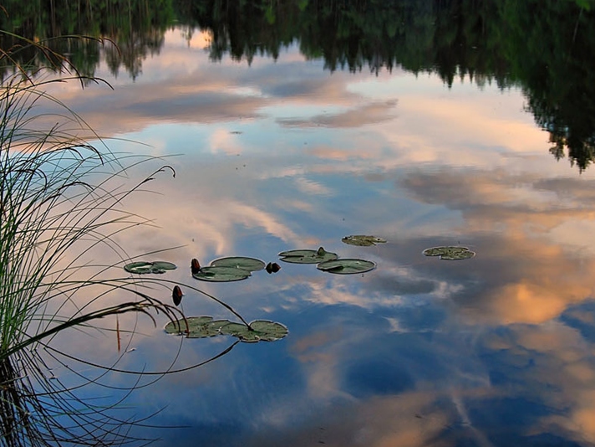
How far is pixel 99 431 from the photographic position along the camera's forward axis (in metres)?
3.25

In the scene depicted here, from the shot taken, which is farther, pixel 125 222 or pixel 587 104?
pixel 587 104

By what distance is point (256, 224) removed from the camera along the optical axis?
6.04m

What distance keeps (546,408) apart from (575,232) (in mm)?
2795

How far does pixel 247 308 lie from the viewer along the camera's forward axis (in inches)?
175

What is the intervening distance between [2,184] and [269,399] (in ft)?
4.76

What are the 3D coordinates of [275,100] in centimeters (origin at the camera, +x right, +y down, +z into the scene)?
(-34, -188, 1231)

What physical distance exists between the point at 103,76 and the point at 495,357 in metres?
11.9

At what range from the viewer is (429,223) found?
6149 millimetres

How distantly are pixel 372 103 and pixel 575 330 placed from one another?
8267mm

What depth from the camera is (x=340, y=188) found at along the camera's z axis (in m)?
7.13

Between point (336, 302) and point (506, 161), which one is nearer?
point (336, 302)

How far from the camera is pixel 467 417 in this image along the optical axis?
340 cm

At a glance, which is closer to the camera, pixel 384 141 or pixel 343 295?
pixel 343 295

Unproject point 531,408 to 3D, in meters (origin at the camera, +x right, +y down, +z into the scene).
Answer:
(1.02, 0.80, 3.47)

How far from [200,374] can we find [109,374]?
42 cm

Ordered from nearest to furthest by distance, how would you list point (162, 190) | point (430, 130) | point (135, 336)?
point (135, 336), point (162, 190), point (430, 130)

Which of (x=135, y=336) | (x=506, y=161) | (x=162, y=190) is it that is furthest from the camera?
(x=506, y=161)

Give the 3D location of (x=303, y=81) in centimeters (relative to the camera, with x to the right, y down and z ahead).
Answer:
(11, -257, 1450)

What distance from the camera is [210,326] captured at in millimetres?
4145

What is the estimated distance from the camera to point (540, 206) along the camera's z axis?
6.70 meters

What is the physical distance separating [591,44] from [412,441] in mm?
17728

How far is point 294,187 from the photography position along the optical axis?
7170 millimetres
